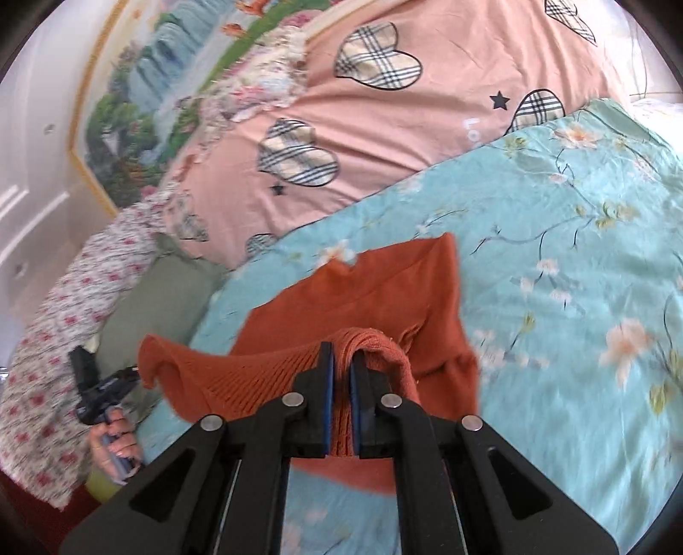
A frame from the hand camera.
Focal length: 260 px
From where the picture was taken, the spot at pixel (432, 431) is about 6 cm away.
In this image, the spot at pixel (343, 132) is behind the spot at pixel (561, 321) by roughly 33 cm.
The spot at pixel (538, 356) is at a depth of 18 cm.
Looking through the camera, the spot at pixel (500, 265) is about 28 cm away.
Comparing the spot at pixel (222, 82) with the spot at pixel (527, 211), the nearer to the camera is the spot at pixel (527, 211).
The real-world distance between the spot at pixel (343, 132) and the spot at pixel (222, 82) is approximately 44 cm.
